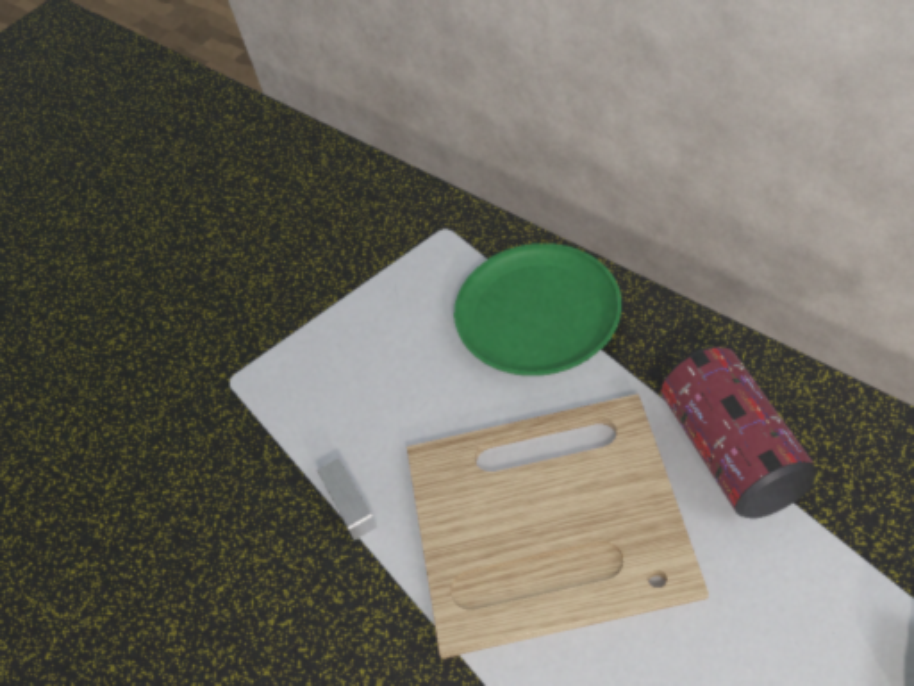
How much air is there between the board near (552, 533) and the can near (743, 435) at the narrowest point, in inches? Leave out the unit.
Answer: 0.7
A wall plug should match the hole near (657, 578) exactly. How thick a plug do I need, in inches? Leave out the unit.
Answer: 0.6
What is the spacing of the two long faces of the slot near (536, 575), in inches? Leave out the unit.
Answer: 1.2
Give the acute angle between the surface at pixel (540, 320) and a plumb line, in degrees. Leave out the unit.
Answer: 90
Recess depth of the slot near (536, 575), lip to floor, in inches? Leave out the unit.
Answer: 0.2
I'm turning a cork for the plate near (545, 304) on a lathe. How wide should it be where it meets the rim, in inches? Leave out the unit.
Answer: 5.6
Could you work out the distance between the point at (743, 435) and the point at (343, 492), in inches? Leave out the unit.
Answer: 12.2
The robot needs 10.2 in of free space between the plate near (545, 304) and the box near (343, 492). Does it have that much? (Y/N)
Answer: N
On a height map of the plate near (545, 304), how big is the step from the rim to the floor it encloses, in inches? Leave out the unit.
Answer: 0.4
